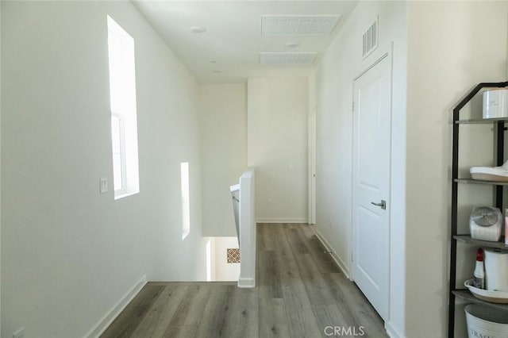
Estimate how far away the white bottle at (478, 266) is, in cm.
190.5
